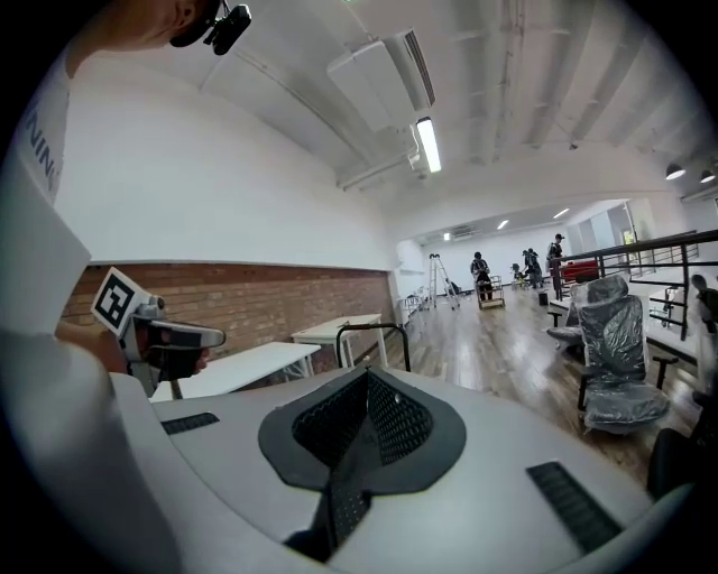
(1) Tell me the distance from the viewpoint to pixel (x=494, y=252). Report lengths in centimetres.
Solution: 476.4 centimetres
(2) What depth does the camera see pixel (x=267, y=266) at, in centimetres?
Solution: 142.3 centimetres
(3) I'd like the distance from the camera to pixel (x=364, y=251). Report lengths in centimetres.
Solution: 287.1 centimetres
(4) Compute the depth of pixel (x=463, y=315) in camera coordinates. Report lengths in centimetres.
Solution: 388.6 centimetres
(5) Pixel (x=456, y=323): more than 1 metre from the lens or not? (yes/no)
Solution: Yes
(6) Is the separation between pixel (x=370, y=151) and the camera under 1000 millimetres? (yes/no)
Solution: No
